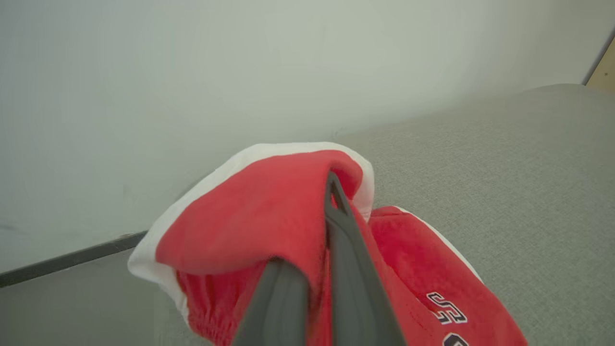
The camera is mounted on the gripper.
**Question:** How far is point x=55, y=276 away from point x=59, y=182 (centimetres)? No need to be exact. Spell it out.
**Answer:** Thirty-three centimetres

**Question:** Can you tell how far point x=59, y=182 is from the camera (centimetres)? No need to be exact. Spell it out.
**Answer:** Fifty centimetres

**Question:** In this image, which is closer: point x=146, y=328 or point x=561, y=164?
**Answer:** Point x=561, y=164

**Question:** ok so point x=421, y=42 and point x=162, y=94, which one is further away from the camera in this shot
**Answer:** Point x=421, y=42

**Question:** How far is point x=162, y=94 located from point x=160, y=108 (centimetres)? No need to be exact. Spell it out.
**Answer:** Three centimetres

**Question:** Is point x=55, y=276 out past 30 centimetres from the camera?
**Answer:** Yes

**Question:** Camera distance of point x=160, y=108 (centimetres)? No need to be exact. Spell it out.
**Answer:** Forty-nine centimetres

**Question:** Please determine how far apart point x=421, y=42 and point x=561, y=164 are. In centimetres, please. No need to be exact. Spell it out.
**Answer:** Forty-five centimetres

